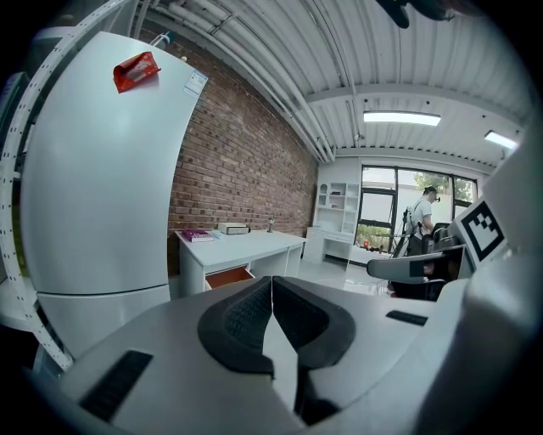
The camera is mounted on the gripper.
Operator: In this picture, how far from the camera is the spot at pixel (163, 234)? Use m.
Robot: about 0.352 m
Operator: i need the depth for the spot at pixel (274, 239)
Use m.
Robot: about 1.243 m
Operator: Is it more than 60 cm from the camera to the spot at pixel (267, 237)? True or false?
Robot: true
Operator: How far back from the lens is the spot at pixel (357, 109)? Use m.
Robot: about 1.597 m
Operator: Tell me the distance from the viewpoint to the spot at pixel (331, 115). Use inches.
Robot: about 76.8 in
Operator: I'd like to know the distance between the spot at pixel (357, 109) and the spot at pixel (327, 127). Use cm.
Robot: about 75.1 cm
